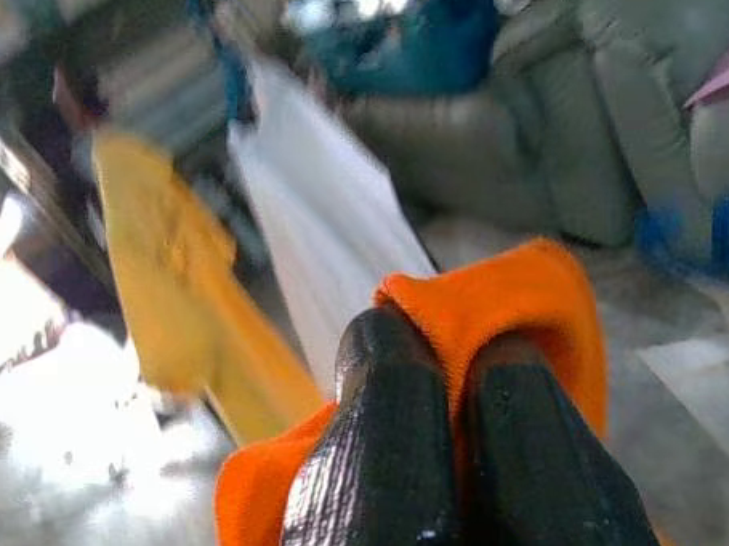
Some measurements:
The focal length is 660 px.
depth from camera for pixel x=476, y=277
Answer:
3.7 inches
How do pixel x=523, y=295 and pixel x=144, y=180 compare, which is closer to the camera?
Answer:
pixel x=523, y=295
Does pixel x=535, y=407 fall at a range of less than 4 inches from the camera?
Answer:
yes
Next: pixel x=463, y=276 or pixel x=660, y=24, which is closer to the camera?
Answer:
pixel x=463, y=276
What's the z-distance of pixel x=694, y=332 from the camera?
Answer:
44.1 inches
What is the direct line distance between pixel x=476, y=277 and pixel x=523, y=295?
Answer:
0.3 inches
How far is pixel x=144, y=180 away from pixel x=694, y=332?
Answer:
37.1 inches
